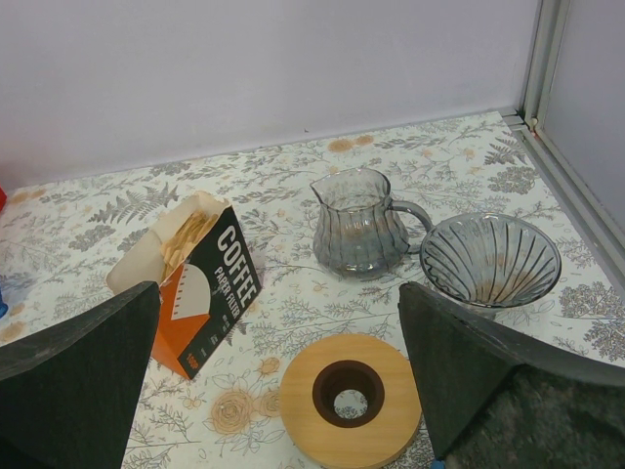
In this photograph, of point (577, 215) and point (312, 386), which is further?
point (577, 215)

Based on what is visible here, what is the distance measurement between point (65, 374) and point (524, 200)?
0.55 meters

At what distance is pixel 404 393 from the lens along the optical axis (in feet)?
1.15

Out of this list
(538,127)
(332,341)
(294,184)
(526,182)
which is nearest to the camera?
(332,341)

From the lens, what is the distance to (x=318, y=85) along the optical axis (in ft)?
2.25

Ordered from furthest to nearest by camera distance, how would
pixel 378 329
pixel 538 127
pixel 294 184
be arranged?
1. pixel 538 127
2. pixel 294 184
3. pixel 378 329

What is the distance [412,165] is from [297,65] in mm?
238

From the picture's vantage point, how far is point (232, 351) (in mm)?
437

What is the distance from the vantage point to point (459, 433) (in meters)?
0.10

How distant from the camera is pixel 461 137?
655 mm

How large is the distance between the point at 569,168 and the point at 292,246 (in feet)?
1.31

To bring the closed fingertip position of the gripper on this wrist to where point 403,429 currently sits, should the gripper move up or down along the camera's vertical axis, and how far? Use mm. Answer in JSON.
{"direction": "down", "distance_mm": 131}

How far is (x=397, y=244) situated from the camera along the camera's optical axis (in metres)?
0.47

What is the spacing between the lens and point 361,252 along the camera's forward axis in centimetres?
45.5

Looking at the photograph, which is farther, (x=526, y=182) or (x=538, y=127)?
(x=538, y=127)

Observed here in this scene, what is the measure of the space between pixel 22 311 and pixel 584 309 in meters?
0.66

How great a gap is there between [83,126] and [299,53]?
0.41 meters

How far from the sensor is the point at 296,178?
649mm

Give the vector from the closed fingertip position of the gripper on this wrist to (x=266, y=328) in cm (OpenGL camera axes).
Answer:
(-3.8, -8.1, -30.3)

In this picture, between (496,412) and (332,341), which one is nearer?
(496,412)

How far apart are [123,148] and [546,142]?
2.326 feet

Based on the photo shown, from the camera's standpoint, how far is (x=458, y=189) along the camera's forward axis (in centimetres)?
56.9

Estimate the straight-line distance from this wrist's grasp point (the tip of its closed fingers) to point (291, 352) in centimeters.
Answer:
29.5

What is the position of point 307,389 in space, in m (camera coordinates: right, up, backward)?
(-0.005, -0.135, -0.367)

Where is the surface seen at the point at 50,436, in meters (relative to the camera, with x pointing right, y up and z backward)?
(-0.050, -0.039, -0.076)

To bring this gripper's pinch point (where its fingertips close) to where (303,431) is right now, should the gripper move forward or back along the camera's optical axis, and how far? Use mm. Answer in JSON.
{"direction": "forward", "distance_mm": 192}

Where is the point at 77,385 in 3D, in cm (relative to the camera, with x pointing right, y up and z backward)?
(-5.1, -3.3, -8.7)
